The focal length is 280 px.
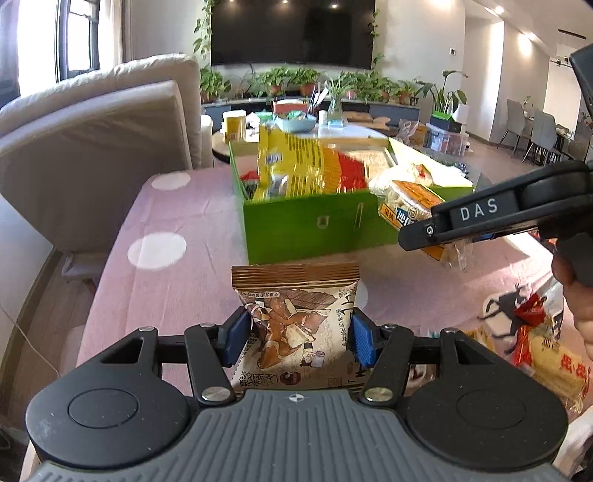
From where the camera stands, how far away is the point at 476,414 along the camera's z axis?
4.5cm

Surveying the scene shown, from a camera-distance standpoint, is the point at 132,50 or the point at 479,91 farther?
the point at 479,91

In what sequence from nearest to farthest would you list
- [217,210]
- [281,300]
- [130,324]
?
[281,300], [130,324], [217,210]

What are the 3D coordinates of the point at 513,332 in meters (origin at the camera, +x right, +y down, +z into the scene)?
(0.205, 0.079, 0.193)

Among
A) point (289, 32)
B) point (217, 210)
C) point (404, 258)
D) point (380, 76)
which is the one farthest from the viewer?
point (380, 76)

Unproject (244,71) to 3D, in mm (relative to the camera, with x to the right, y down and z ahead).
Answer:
(-473, -1637, 2158)

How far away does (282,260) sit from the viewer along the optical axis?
27.7 centimetres

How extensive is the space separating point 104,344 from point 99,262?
2.480ft

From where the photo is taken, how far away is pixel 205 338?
9.2cm

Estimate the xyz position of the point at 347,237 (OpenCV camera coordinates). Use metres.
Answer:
(0.052, -0.011, 0.281)

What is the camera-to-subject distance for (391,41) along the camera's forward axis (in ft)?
7.408

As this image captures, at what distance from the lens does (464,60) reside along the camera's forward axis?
265.9 centimetres

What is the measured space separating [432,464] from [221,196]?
399mm

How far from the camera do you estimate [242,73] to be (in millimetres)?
2168

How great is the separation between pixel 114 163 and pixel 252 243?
469 mm

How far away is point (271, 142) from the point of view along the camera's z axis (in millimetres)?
255

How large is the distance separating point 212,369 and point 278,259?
0.667ft

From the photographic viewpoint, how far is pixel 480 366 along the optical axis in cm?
6.3

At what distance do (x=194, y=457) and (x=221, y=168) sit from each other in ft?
1.644

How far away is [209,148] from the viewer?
88.0 cm

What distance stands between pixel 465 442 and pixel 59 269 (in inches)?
58.14

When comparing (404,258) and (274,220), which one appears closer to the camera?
(274,220)
